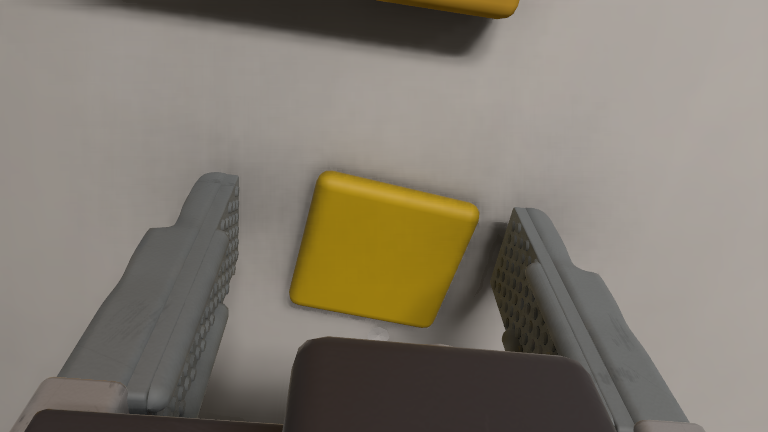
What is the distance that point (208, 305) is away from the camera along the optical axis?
124 mm

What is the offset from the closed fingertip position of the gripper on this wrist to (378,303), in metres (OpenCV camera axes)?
(0.001, 0.024, 0.017)

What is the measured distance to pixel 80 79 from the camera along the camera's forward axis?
0.463 feet

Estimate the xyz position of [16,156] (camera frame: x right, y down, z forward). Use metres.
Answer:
(-0.103, -0.017, 0.152)

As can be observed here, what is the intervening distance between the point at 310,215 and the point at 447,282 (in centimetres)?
4.9

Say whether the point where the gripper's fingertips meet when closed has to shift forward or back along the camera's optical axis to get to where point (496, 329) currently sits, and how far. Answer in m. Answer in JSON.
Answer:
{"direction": "forward", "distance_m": 0.037}

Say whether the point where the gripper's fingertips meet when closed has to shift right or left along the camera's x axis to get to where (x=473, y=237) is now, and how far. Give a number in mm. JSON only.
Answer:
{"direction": "right", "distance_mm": 32}

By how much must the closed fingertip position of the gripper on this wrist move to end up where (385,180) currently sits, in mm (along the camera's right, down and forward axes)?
(4, -15, 2)

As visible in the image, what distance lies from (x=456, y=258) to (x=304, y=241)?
1.84 inches

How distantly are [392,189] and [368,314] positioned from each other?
46 mm

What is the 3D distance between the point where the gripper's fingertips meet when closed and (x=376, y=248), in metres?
0.008

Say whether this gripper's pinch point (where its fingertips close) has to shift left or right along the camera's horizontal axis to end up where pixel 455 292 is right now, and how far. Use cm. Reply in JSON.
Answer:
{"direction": "right", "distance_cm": 2.7}

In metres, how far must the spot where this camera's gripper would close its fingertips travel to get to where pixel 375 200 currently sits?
0.01

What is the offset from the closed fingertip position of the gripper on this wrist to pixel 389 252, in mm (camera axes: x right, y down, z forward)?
(5, 6, 7)

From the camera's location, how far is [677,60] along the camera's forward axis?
0.14 m

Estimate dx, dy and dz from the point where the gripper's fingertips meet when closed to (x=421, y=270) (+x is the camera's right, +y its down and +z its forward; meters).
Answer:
(0.015, 0.012, 0.011)

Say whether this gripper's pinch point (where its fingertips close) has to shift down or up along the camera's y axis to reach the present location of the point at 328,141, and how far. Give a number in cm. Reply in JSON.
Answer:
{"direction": "up", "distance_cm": 2.6}

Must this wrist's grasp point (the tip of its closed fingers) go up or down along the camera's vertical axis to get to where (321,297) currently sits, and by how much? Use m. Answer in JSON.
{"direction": "down", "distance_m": 0.021}

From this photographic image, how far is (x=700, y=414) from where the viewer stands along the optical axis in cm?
22.5

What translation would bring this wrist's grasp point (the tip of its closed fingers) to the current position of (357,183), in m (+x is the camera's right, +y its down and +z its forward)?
(-0.004, -0.014, -0.004)
